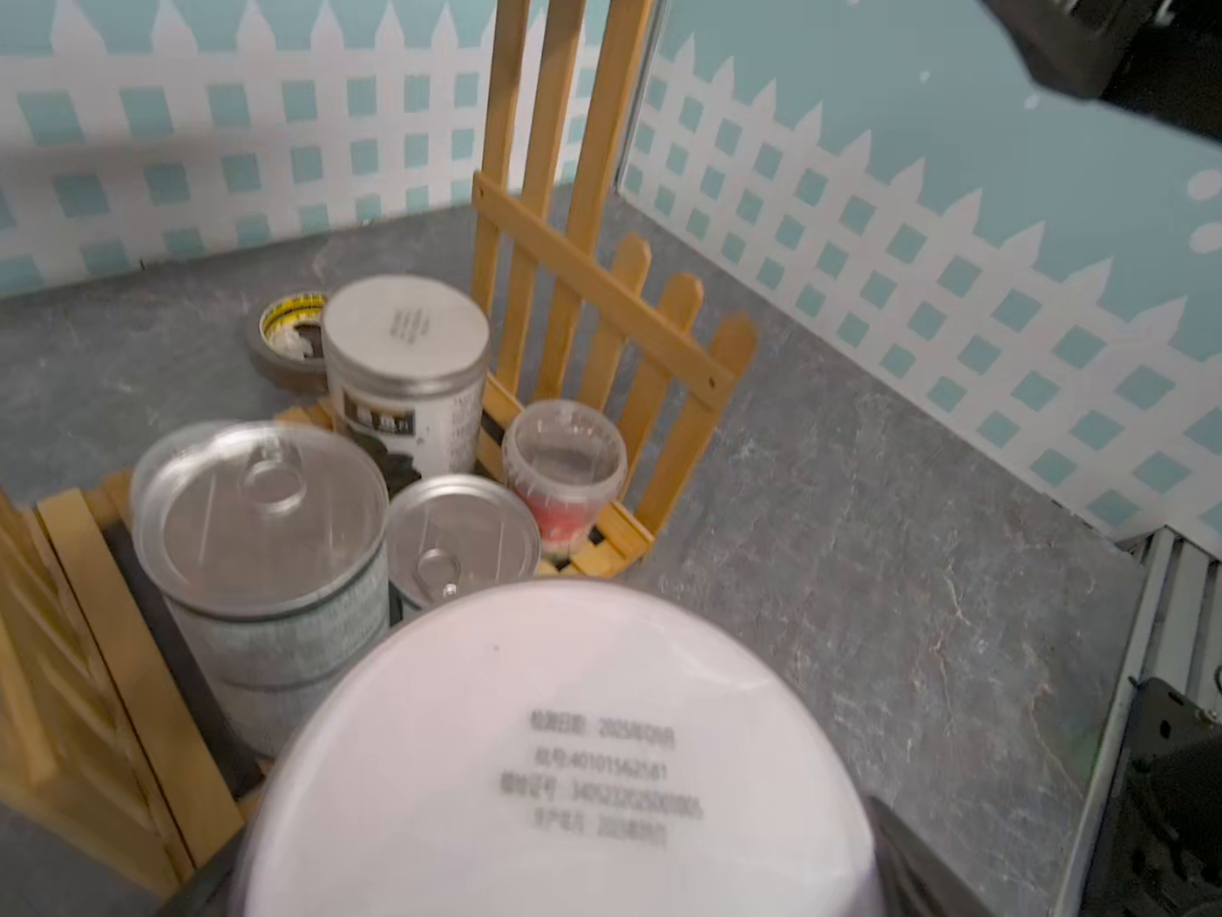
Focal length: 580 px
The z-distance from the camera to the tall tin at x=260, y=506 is 192 millimetres.
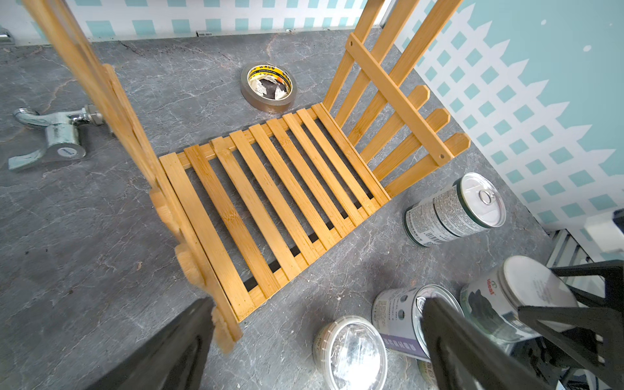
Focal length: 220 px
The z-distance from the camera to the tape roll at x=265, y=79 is 404 millimetres.
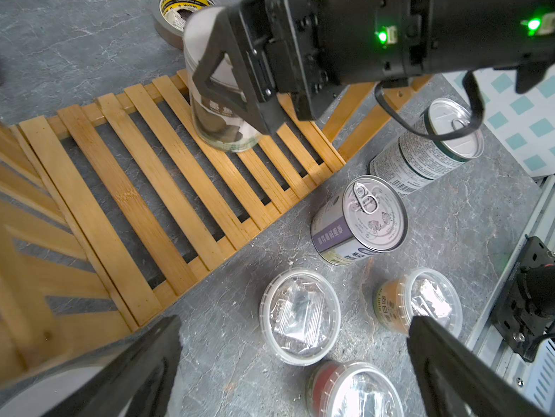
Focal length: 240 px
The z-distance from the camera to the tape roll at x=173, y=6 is 344 millimetres.
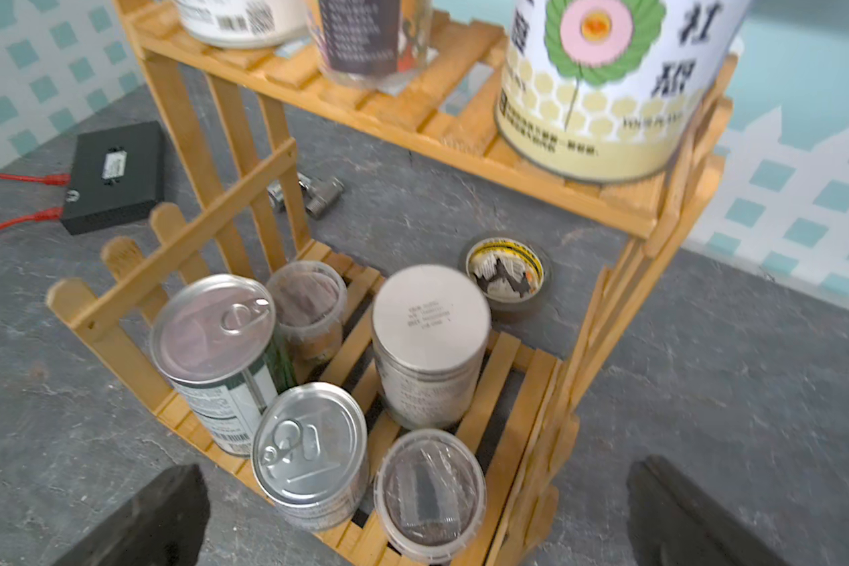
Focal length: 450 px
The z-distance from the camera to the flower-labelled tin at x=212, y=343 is 281 millimetres.
